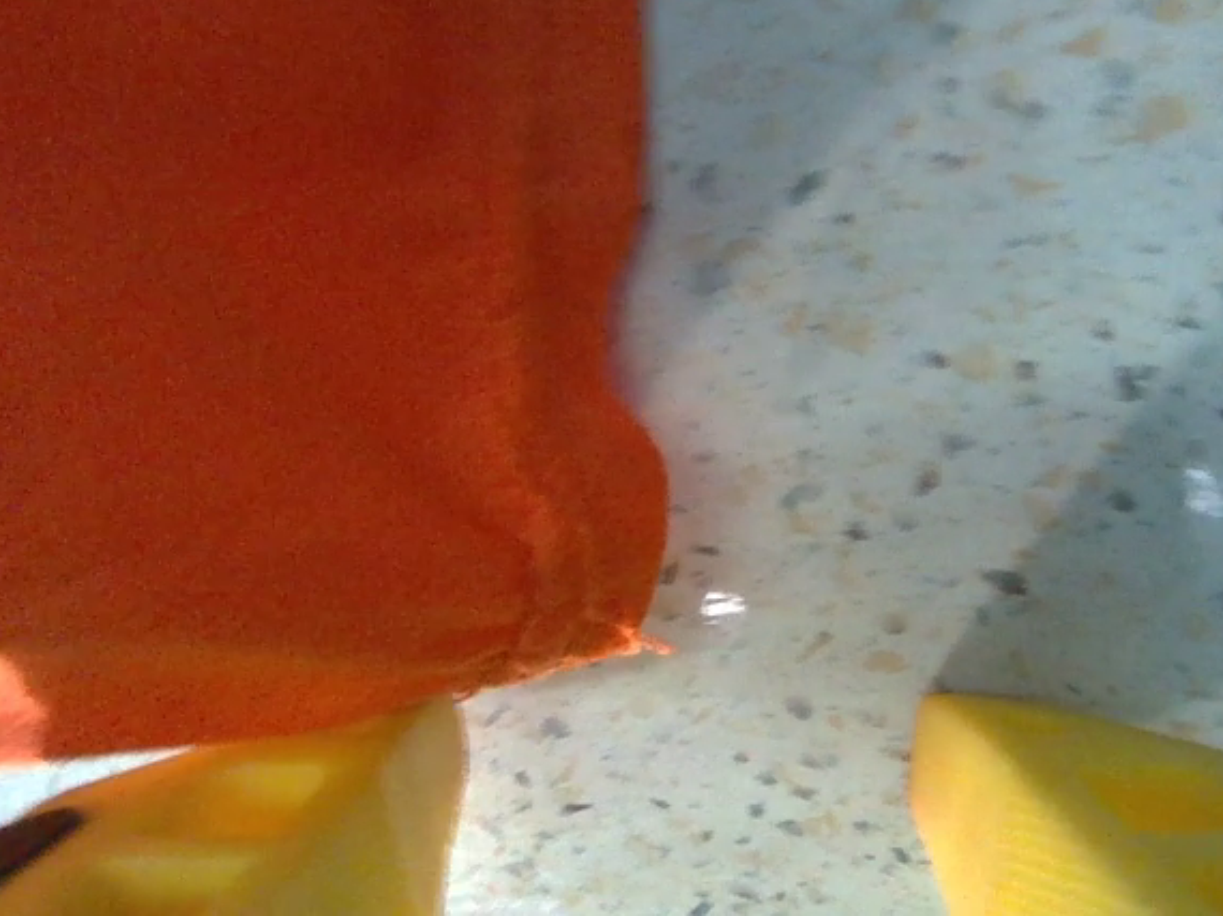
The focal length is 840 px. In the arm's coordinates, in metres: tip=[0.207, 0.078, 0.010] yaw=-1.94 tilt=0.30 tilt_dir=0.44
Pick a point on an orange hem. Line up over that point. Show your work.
Orange hem: at (292, 297)
Spot straight below the gripper: (697, 706)
Gap right in the image ≈ -0.036 m
Gap up in the image ≈ 0.047 m
Image right, in the arm's axes = (cos(yaw), sin(yaw)) = (cos(-1.94), sin(-1.94)) = (-0.361, -0.933)
Image up, in the arm's axes = (-sin(yaw), cos(yaw)) = (0.933, -0.361)
Move = gap right × image right + gap up × image up = -0.036 × (-0.361, -0.933) + 0.047 × (0.933, -0.361) = (0.057, 0.017) m
New position = tip + move = (0.207, 0.078) + (0.057, 0.017) = (0.264, 0.095) m
Distance to move = √(0.057² + 0.017²) = 0.059 m
Lined up before the move (within 0.02 m)? 0.059 ≥ 0.02, so no
